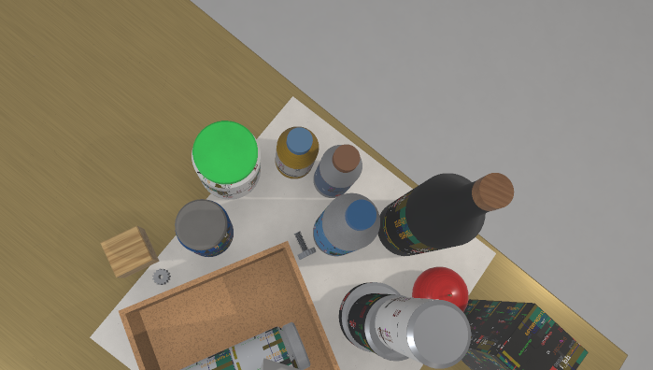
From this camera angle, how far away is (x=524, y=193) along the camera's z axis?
1560 mm

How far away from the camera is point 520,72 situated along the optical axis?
1627mm

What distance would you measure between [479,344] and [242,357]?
0.871 feet

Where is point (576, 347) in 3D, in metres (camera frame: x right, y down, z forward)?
(0.254, 0.164, 0.557)

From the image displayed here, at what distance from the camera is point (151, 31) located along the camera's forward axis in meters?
0.757

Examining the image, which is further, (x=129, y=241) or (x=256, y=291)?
(x=256, y=291)

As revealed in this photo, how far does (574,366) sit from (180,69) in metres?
0.595

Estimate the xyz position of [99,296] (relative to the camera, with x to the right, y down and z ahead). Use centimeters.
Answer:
(-27.8, 13.7, 68.9)

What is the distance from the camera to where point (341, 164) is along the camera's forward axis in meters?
0.613

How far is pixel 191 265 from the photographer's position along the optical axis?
2.316 ft

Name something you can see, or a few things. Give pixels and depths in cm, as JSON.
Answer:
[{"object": "can", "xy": [424, 330], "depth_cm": 43.5}, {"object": "bottle", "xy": [347, 225], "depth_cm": 56.7}, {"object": "gear", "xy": [158, 277], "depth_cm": 68.5}, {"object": "box", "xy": [520, 348], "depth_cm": 55.0}]

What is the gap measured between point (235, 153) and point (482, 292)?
38.1 centimetres

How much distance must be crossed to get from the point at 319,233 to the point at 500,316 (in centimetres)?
22.5

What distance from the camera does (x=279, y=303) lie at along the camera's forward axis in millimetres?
707

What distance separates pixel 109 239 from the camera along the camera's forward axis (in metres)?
0.657

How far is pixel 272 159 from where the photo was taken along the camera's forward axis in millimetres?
742
